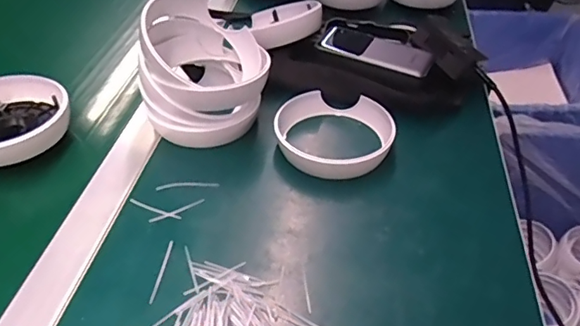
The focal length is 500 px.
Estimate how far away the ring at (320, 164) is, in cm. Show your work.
Opposite edges: (273, 131), (396, 131)
Physical size ≈ 12.1 cm
Size in the image = 396 − 273 = 123 px
Distance from the camera = focal length × physical size / size in the image = 500 × 12.1 / 123 = 49.2 cm
